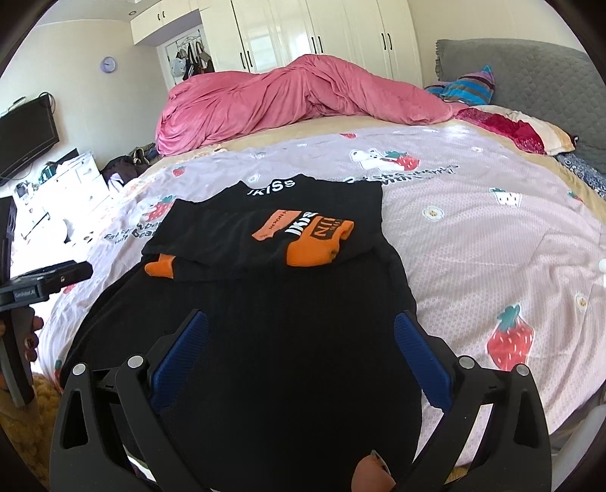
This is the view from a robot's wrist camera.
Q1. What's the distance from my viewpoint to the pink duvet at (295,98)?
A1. The pink duvet at (295,98) sits about 103.3 cm away.

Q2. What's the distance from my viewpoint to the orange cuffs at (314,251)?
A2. The orange cuffs at (314,251) sits about 24.2 cm away.

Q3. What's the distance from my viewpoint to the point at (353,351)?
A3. The point at (353,351) sits about 16.1 cm away.

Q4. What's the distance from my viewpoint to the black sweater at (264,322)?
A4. The black sweater at (264,322) sits about 19.8 cm away.

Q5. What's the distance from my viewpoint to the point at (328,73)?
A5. The point at (328,73) sits about 99.1 cm away.

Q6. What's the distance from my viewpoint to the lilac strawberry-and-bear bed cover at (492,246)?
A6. The lilac strawberry-and-bear bed cover at (492,246) sits about 21.4 cm away.

